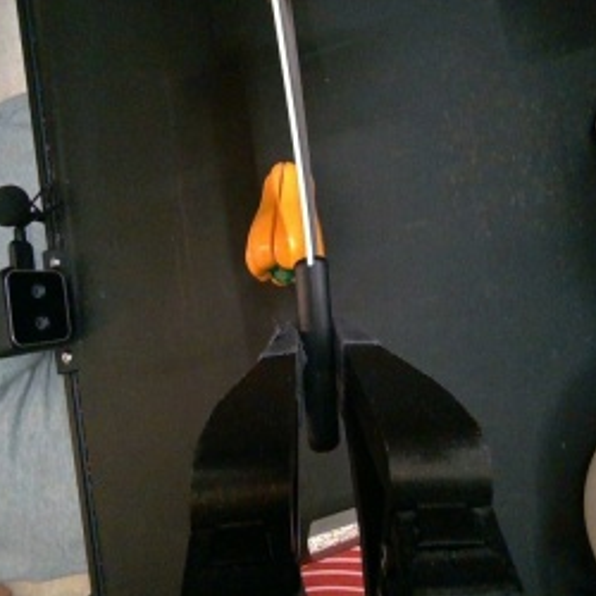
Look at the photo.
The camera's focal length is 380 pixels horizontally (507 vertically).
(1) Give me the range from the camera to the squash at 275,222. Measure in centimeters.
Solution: 23.8 cm or so.
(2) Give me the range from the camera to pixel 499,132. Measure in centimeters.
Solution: 26.4 cm or so.
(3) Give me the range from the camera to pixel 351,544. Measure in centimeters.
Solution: 25.3 cm or so.
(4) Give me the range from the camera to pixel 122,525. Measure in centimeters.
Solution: 29.8 cm or so.
